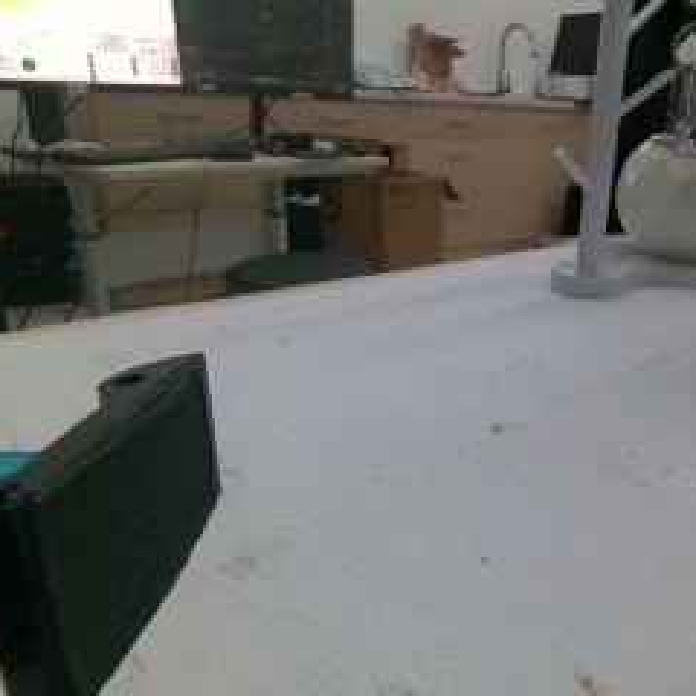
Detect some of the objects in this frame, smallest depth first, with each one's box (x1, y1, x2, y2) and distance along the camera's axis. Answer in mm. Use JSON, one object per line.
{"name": "black round stool", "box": [226, 252, 371, 296], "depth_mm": 1265}
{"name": "white desk", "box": [58, 157, 389, 316], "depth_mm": 1461}
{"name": "black keyboard", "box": [49, 139, 255, 165], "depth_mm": 1491}
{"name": "computer monitor", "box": [174, 0, 354, 99], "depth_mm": 1688}
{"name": "cardboard box", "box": [107, 273, 226, 310], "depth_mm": 1940}
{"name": "cardboard box", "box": [322, 168, 458, 270], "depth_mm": 2194}
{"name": "cardboard box", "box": [409, 23, 467, 93], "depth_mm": 3069}
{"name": "computer monitor", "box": [548, 12, 603, 75], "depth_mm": 3274}

